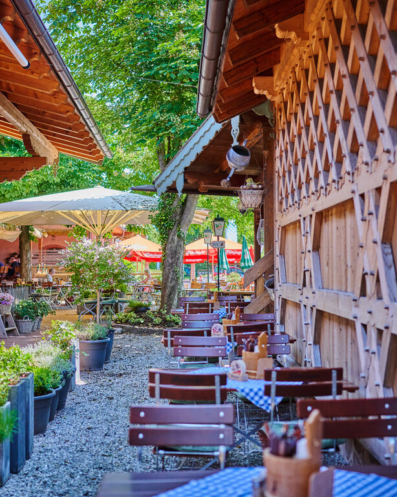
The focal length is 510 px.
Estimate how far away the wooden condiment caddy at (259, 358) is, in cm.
409.8
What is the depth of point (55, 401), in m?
5.293
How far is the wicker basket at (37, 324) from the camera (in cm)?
1180.1
